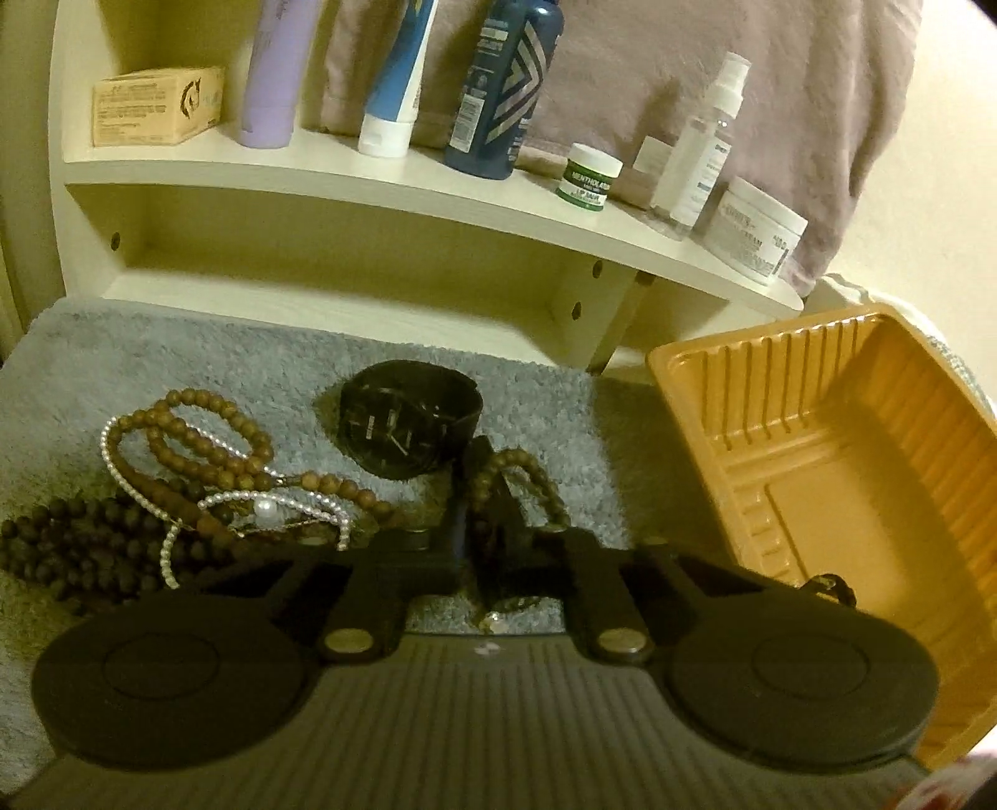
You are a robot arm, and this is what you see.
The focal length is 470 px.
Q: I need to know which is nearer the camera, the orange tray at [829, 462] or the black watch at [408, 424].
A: The black watch
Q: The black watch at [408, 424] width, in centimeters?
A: 5.8 centimeters
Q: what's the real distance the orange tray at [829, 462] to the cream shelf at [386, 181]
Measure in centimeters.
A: 31.1 centimeters
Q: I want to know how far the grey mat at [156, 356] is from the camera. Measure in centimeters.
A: 19.6 centimeters
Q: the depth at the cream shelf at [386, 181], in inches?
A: 7.6 inches
